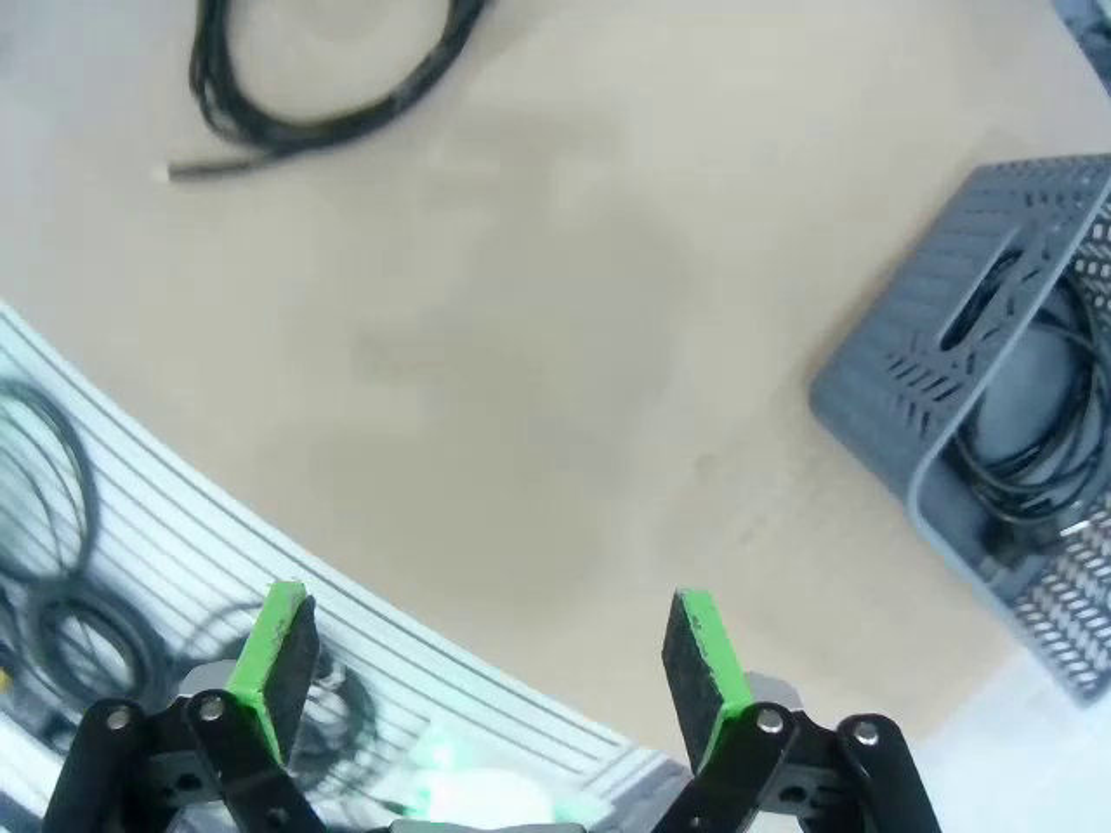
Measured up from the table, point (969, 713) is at 0 cm.
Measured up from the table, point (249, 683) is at 24 cm.
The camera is 32 cm above the table.
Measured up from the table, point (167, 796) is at 26 cm.
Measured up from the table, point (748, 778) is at 26 cm.
